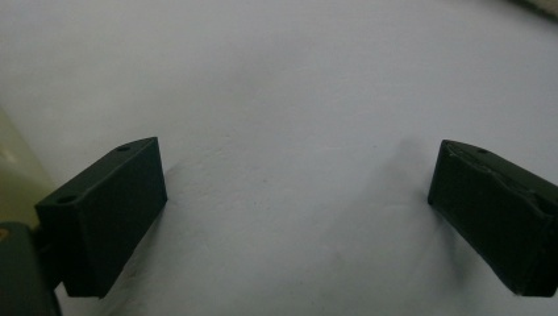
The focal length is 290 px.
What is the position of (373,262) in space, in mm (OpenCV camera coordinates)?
(30, 33, 90)

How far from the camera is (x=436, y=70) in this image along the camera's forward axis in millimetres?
124

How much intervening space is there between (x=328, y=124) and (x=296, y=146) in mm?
16

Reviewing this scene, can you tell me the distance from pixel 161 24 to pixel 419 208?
5.26 inches

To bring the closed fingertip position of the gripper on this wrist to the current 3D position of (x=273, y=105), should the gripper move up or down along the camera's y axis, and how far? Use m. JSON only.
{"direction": "up", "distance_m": 0.023}

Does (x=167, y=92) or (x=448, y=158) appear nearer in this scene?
(x=448, y=158)

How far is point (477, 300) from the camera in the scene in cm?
8.6

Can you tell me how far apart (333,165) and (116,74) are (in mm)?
97

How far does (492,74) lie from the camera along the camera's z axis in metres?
0.124

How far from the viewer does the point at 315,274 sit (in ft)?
0.291

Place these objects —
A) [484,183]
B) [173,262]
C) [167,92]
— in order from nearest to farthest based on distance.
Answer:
[484,183] → [173,262] → [167,92]

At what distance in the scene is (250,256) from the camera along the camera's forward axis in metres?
0.091

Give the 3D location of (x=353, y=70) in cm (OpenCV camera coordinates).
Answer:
(3.2, -3.8, 12.2)

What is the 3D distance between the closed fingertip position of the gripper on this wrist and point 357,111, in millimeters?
30

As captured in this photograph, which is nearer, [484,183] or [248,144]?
[484,183]

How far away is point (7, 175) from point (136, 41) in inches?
3.02

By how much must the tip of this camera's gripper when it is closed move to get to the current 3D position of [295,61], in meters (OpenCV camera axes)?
(-0.003, -0.044, 0.012)

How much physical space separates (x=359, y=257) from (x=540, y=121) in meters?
0.095

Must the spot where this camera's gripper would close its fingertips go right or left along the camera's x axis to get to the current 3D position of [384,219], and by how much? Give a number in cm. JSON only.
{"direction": "right", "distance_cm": 2.6}

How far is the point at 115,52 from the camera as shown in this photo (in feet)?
0.405

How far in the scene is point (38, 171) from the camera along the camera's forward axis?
0.285ft

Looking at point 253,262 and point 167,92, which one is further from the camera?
point 167,92

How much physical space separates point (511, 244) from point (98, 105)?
5.45 inches

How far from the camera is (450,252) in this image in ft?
0.303

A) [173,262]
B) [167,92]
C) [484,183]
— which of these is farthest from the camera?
[167,92]

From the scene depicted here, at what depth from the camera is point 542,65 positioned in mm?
126

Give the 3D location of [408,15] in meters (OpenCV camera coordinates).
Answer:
(0.063, -0.069, 0.138)
